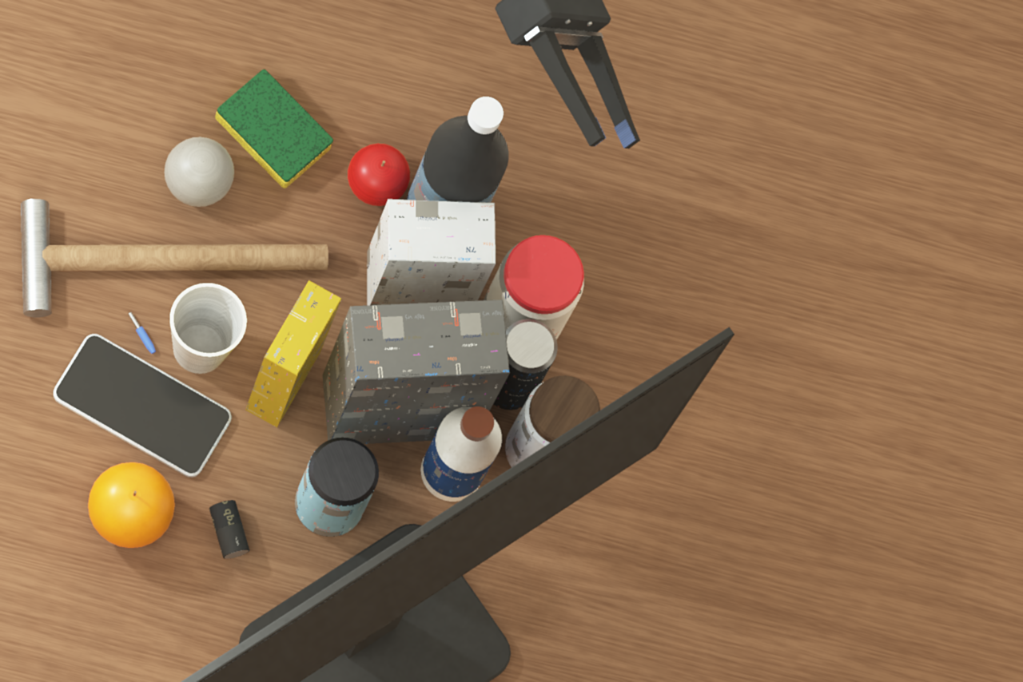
direct distance the spot at (180,73)–the jar located at (539,282) (meters) = 0.43
depth to the jar located at (539,282) (meters) = 4.35
distance camera to the bottle located at (461,453) (meters) = 4.30
